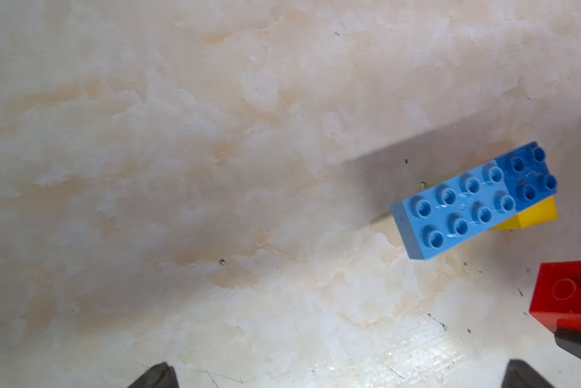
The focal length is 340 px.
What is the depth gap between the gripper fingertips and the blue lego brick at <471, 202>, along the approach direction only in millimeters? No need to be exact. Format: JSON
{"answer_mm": 103}
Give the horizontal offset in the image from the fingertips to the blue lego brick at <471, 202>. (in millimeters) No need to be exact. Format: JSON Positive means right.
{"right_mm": 75}
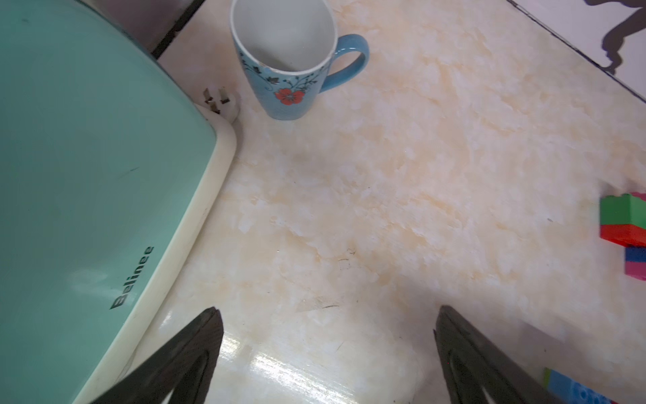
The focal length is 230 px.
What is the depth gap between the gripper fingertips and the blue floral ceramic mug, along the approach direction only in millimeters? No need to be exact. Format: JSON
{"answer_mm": 125}
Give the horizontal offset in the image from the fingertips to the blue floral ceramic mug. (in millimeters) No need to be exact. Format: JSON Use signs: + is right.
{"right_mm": -28}
